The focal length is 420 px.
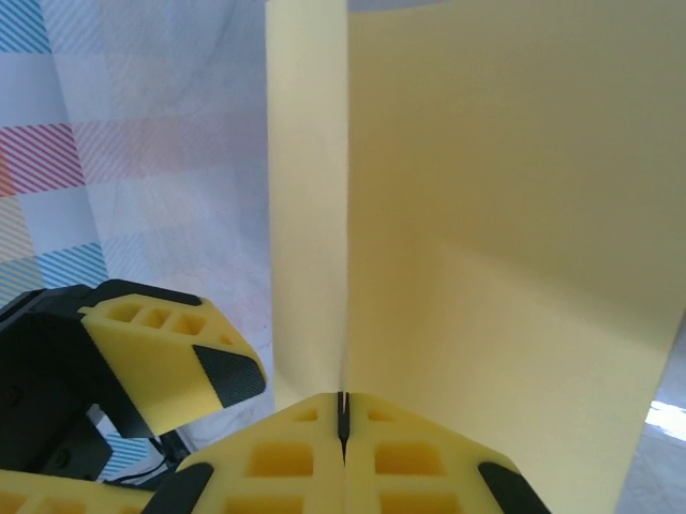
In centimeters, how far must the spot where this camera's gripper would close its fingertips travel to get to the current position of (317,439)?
2.4

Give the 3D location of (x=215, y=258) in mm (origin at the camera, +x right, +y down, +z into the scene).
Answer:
(-77, 0, 267)

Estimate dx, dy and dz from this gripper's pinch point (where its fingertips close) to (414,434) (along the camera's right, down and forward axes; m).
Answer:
(0.011, -0.005, -0.022)

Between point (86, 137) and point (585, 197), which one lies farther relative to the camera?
point (86, 137)

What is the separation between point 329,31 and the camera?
13.8 cm

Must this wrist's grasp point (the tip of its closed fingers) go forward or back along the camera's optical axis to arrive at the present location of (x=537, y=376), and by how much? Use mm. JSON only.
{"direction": "forward", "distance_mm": 19}

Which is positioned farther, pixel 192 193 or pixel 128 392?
pixel 192 193

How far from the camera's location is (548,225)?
0.326ft

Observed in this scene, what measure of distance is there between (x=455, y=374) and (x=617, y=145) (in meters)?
0.081

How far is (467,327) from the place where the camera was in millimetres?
126

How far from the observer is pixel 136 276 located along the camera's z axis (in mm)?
466

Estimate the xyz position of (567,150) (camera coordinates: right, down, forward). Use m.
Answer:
(0.050, -0.024, 0.092)

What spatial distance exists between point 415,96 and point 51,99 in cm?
62.5

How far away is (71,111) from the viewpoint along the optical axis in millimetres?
509

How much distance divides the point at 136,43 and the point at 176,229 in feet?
0.419

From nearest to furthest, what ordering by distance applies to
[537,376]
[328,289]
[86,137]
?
[537,376] → [328,289] → [86,137]

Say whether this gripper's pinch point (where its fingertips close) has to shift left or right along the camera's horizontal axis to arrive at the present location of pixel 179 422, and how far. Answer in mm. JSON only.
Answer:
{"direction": "left", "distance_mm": 60}

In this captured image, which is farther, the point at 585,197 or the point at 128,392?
the point at 128,392

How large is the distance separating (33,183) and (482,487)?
2.270ft

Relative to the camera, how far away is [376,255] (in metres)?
0.149

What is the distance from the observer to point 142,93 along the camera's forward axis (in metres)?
0.295

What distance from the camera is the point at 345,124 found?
0.143 m

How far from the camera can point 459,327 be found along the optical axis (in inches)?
5.06

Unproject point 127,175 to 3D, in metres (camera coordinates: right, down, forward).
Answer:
(-0.193, -0.077, 0.384)

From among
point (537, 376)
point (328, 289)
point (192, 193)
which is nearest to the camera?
point (537, 376)

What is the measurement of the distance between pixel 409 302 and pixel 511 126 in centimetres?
6.5

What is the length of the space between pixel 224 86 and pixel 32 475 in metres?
0.170
